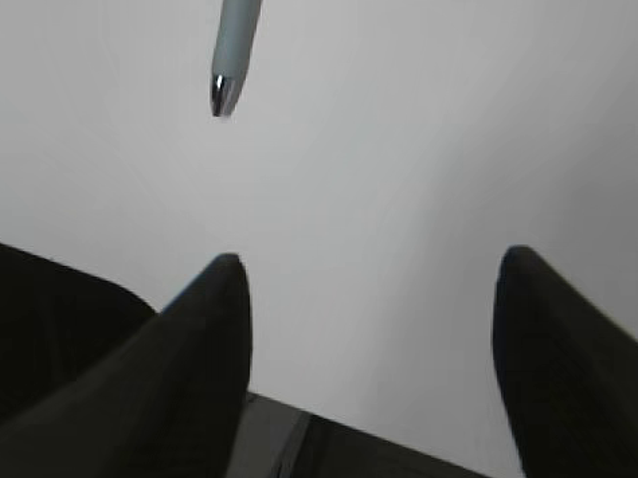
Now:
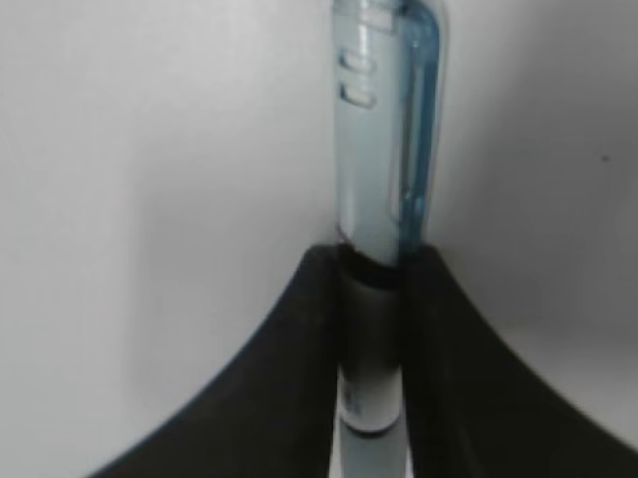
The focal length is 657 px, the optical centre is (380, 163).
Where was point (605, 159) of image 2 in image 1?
out of view
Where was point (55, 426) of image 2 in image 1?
[72, 0]
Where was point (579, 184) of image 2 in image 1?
out of view
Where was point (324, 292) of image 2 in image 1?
on the gripper
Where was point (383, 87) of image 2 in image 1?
out of view
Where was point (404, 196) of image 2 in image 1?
out of view
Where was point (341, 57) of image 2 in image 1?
out of view
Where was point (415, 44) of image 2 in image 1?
out of view
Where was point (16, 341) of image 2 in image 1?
out of view
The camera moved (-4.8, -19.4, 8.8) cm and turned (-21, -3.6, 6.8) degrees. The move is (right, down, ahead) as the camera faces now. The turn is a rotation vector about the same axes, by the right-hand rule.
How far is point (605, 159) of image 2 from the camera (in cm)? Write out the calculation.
Match in image 1: out of view, so can't triangulate
Depth by eye ~ 10.2 cm
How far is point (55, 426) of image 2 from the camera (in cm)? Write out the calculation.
Match in image 1: (72, 0)
Lens distortion: small
Without the rotation = (72, 0) rotated by (21, 3.6, -6.8) degrees = (40, -240)
Disparity in y = -240 - 426 = -666 px
Pixels from centre = -240 - 163 = -403 px
Depth = (focal length * move down - pixels from centre * move ahead) / disparity = (657 * (-19.4) - (-403) * 8.8) / (-666) = (-12745.8 - (-3546.4)) / (-666) = -9199.4 / (-666) = 13.8 cm
